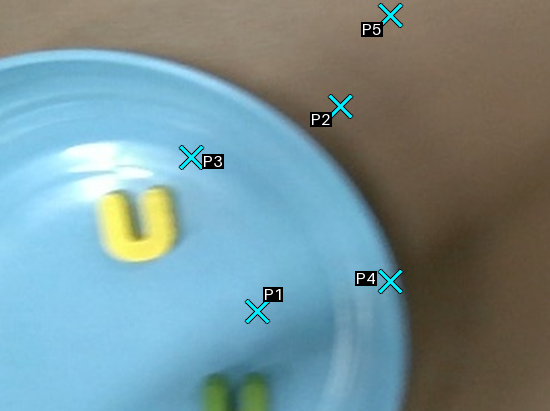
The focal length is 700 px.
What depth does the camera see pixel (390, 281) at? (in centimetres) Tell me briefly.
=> 21.8 cm.
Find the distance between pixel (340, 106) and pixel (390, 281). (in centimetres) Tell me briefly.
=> 6.1 cm or so.
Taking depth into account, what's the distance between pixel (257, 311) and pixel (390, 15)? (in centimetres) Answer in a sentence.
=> I'd say 10.9 cm.
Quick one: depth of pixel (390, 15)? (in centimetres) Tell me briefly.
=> About 22.8 cm from the camera.
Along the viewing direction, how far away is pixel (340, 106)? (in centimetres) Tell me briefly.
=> 23.5 cm, roughly.
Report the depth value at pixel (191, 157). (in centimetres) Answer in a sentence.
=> It's about 23.3 cm away.
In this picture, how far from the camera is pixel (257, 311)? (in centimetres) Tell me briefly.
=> Roughly 24.4 cm from the viewpoint.
